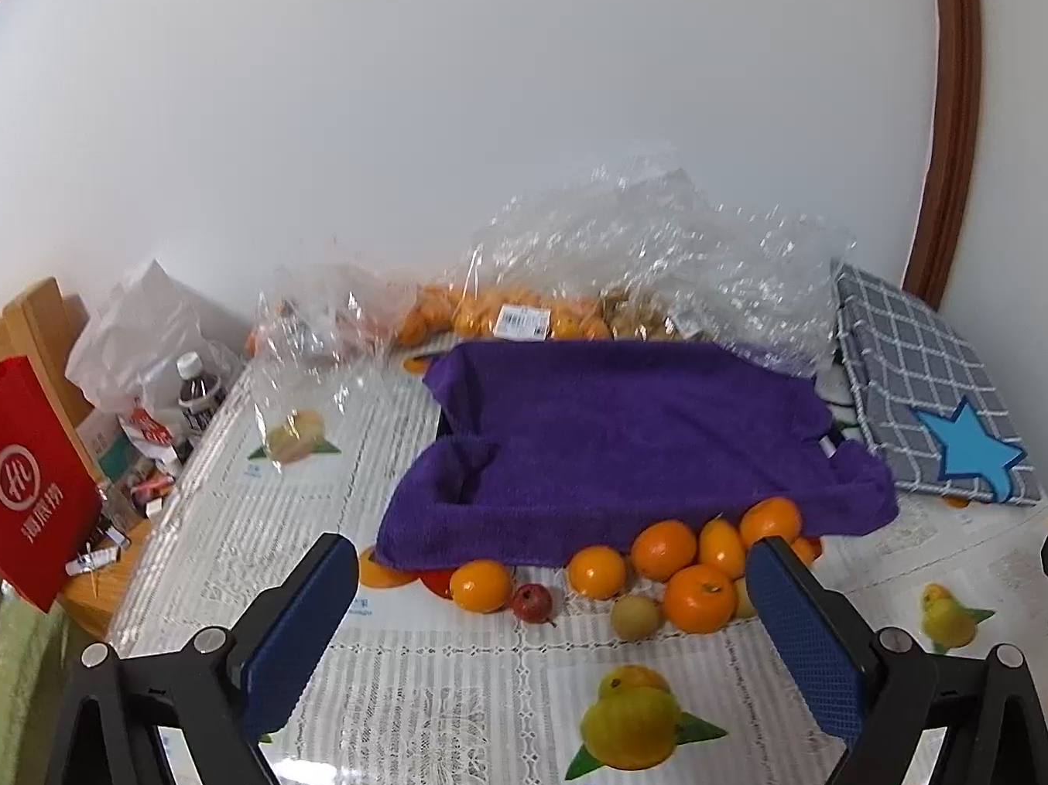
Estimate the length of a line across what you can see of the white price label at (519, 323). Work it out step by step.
True span ≈ 5.7 cm
Endpoints: (496, 321), (549, 326)
Apparent span = sqrt((549 - 496)^2 + (326 - 321)^2) = 53 px
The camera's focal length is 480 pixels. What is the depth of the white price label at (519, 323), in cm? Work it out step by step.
Depth = focal length * true span / apparent span = 480 * 5.7 / 53 = 51.6 cm
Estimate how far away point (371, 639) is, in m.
0.241
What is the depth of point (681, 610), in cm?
24.0
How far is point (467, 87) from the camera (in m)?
0.452
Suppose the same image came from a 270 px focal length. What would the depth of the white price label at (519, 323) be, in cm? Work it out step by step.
Depth = focal length * true span / apparent span = 270 * 5.7 / 53 = 29.0 cm
